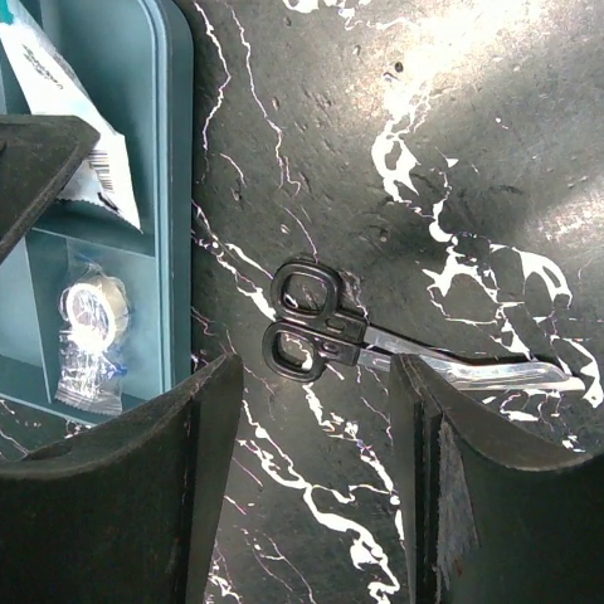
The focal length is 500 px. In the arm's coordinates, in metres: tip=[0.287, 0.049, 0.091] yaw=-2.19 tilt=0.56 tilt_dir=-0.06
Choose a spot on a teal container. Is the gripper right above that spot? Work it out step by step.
Teal container: at (127, 47)
Where the gripper would land: (375, 276)
Offset right in the image ≈ -0.109 m
Offset up in the image ≈ 0.091 m
Image right, in the arm's axes = (cos(yaw), sin(yaw)) = (cos(-2.19), sin(-2.19)) = (-0.580, -0.814)
Image up, in the arm's axes = (-sin(yaw), cos(yaw)) = (0.814, -0.580)
Move = offset right * image right + offset up * image up = -0.109 * (-0.580, -0.814) + 0.091 * (0.814, -0.580) = (0.137, 0.036) m
Target = tip + move = (0.287, 0.049) + (0.137, 0.036) = (0.424, 0.085) m
Distance to move = sqrt(0.137^2 + 0.036^2) = 0.142 m
Lined up (within 0.02 m)? 0.142 >= 0.02, so no
